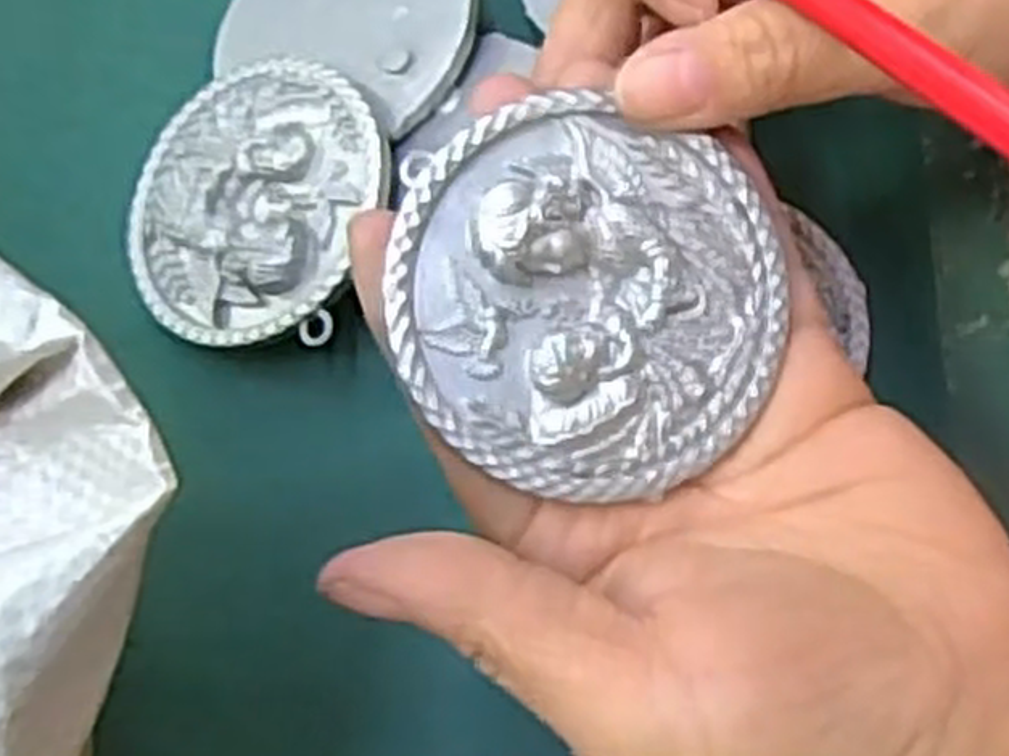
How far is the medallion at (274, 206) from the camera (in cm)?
30.8
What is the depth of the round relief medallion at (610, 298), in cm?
22.5
